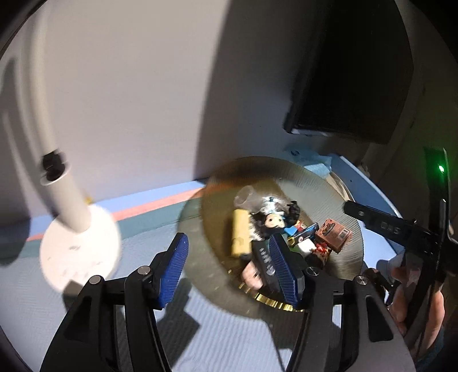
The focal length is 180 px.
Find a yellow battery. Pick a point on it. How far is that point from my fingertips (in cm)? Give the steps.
Where the fingertips would meet: pixel (226, 236), depth ≈ 13.1 cm
Yellow battery: pixel (240, 232), depth ≈ 23.7 cm
Forward = object depth - fingertip depth = 23.7 - 13.1 = 10.6 cm
Right of the fingertips ≈ 1.9 cm
Down from the fingertips ≈ 2.3 cm
Distance = √(forward² + right² + down²) = √(10.6² + 1.9² + 2.3²) = 11.0 cm
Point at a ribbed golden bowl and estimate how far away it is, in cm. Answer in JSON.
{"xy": [329, 189], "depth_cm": 30.4}
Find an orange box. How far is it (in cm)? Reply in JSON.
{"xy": [333, 234], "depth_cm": 24.7}
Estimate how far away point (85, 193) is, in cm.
23.4
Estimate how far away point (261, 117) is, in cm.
32.3
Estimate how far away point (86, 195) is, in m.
0.237
